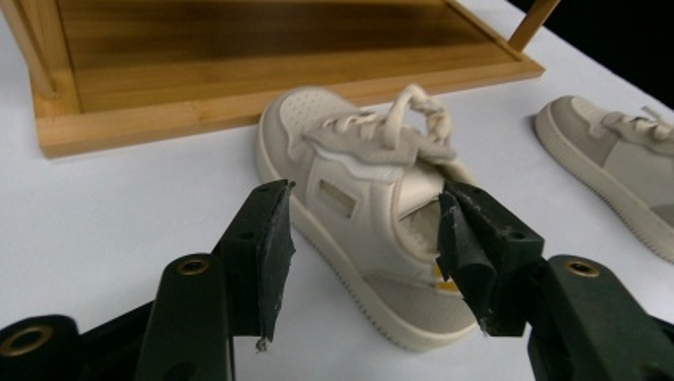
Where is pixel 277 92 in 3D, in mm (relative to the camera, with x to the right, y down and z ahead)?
(-42, -69, 243)

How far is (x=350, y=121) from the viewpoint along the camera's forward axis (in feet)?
0.54

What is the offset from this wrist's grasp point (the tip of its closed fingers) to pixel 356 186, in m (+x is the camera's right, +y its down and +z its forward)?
(-0.001, -0.009, 0.034)

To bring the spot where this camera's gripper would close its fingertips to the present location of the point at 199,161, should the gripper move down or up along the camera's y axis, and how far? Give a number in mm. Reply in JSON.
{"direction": "up", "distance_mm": 25}

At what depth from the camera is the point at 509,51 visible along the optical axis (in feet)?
1.33

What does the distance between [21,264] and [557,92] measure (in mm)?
473

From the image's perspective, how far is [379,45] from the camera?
13.16 inches

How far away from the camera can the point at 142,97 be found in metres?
0.21

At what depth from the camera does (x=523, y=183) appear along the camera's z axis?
267 mm

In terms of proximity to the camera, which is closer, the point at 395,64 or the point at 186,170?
the point at 186,170

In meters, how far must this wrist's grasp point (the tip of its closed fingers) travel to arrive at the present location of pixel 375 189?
0.03

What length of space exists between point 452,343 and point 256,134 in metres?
0.15

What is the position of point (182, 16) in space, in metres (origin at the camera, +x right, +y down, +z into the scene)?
(-0.126, -0.141, 0.277)

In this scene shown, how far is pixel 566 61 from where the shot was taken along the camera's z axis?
460mm

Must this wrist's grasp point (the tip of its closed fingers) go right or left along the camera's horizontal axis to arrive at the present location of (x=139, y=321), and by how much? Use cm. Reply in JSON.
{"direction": "left", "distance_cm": 4.8}

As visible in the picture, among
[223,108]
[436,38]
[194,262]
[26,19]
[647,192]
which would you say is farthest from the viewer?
[436,38]

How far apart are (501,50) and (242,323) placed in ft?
1.46

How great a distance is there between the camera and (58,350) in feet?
0.17

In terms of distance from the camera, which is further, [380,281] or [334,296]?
[334,296]

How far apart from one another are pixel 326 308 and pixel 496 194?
0.516 feet

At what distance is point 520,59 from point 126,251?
43.1 cm

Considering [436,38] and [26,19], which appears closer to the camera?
[26,19]

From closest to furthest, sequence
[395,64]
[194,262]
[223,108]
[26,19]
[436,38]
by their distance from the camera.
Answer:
[194,262] → [26,19] → [223,108] → [395,64] → [436,38]

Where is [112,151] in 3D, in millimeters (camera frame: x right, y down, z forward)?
(-124, -22, 188)

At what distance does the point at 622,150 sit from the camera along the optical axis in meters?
0.26

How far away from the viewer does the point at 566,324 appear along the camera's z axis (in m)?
0.06

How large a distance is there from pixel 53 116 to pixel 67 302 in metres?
0.10
